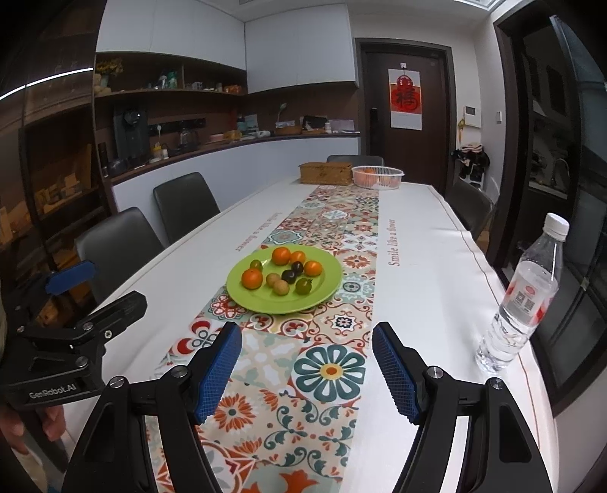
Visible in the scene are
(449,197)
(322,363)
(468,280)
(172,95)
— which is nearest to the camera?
(322,363)

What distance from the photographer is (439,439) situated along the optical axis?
0.04 meters

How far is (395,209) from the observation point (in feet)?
2.54

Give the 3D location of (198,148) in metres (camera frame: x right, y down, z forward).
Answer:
(-0.863, -0.897, 1.571)

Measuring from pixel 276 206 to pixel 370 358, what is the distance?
691 mm

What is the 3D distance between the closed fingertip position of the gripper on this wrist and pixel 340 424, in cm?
17.1

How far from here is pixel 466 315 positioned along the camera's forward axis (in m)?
0.33

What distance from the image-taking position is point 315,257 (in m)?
0.49

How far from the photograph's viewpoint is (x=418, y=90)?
5.597ft

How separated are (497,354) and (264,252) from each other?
480mm

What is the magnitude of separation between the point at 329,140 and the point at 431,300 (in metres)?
1.88

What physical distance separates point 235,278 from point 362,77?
2.27 meters

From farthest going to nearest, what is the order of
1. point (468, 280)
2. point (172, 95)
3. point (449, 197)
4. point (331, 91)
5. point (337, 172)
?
point (331, 91), point (172, 95), point (337, 172), point (449, 197), point (468, 280)

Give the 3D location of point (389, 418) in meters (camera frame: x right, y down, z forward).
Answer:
(0.094, 0.179, 0.210)

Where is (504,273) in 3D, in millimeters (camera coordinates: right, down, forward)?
(1743, 106, 1516)

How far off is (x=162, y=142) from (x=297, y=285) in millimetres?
1685

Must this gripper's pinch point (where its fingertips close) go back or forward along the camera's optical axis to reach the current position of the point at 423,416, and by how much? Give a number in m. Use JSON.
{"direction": "back", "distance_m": 0.069}

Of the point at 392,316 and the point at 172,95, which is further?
the point at 172,95

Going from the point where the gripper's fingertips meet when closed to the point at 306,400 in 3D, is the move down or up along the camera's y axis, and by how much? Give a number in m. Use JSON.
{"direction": "down", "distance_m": 0.128}

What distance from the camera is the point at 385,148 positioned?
2.15m

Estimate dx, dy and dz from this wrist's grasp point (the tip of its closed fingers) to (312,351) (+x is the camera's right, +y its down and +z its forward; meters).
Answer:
(0.007, 0.088, 0.177)

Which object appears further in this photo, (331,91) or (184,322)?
(331,91)

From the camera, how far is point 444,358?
0.27 meters

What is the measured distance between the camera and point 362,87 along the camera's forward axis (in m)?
1.74

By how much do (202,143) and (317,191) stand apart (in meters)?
1.42

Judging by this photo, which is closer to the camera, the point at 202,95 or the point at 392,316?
the point at 392,316

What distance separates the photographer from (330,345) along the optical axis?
312 mm
